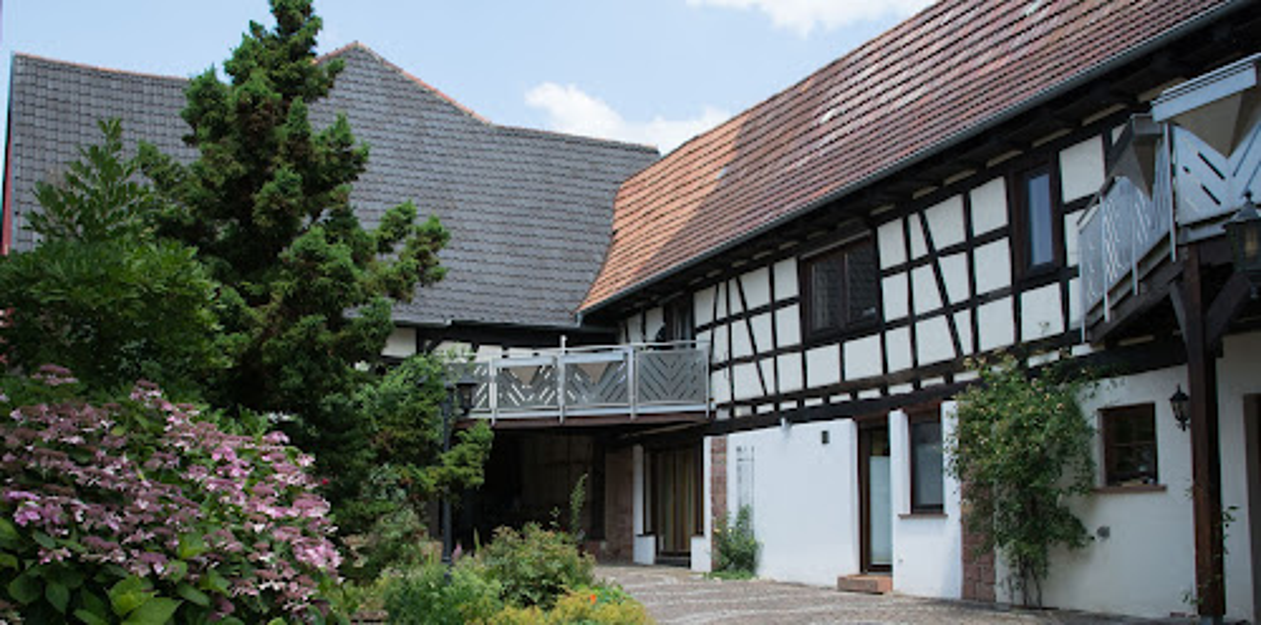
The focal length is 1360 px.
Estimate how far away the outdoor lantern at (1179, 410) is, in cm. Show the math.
Edge pixels: (1179, 384), (1180, 429)
True span ≈ 38.4 cm
Span in the image = sqrt((1180 - 1179)^2 + (429 - 384)^2) = 45 px
Depth = focal length * true span / span in the image = 1360 * 38.4 / 45 = 1160.5 cm
